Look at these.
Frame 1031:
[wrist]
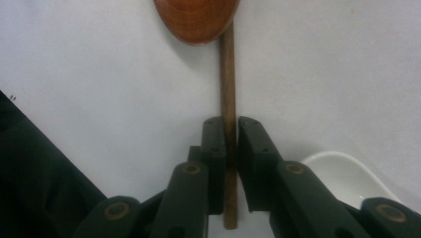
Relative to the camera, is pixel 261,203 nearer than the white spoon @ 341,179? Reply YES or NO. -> YES.
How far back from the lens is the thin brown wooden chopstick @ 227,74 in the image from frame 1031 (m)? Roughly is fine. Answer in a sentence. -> I'd estimate 0.10 m.
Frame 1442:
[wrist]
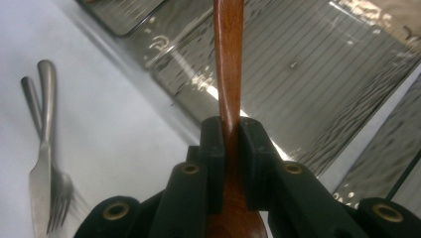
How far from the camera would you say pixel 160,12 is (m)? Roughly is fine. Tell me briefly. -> Depth: 0.19 m.
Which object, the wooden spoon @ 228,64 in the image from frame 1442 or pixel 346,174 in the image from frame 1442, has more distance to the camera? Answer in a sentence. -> That's pixel 346,174 in the image from frame 1442.
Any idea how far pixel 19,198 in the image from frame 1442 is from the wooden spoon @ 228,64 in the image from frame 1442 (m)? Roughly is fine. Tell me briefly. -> Best guess: 0.28 m.
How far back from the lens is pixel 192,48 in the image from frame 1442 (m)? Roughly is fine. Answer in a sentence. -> Its depth is about 0.22 m.
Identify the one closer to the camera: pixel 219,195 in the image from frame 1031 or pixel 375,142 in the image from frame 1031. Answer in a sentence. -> Pixel 219,195 in the image from frame 1031 is closer to the camera.
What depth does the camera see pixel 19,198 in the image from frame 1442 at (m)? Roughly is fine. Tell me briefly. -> 0.24 m, roughly.
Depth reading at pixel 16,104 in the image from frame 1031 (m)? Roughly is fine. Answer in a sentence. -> That's 0.11 m.
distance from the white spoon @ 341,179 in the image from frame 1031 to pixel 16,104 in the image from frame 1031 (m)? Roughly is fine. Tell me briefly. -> Around 0.17 m.
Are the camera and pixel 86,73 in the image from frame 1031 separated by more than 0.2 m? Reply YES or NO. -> NO.
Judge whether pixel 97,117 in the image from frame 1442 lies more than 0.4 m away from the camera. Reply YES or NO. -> NO.
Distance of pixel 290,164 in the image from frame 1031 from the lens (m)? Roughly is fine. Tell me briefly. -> Depth: 0.07 m.
